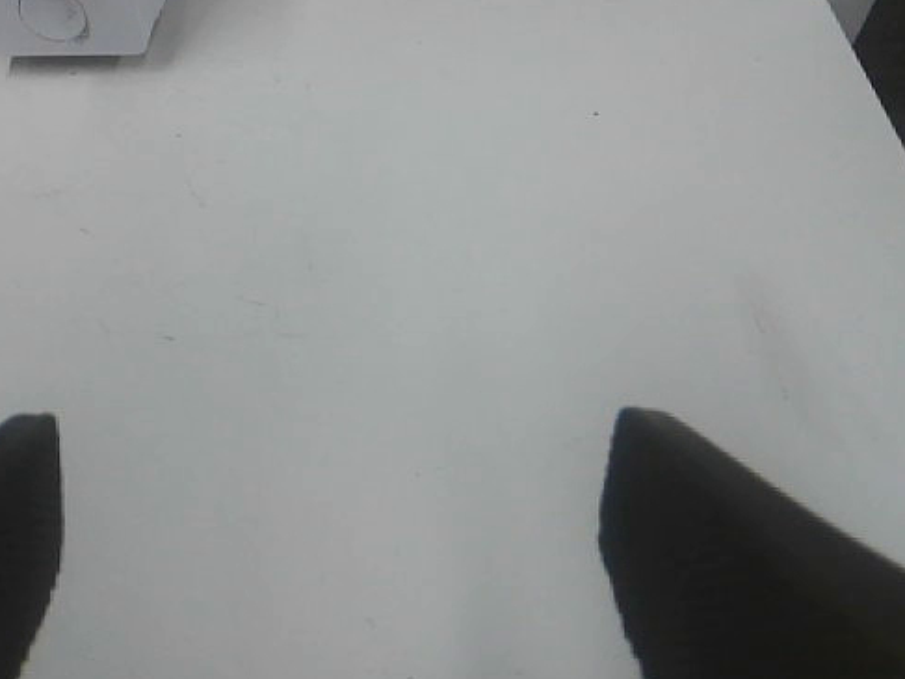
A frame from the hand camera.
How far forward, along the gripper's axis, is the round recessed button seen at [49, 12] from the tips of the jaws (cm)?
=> The round recessed button seen at [49, 12] is 41.4cm ahead.
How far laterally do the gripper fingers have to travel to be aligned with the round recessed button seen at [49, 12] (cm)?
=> Something like 14.4cm left.
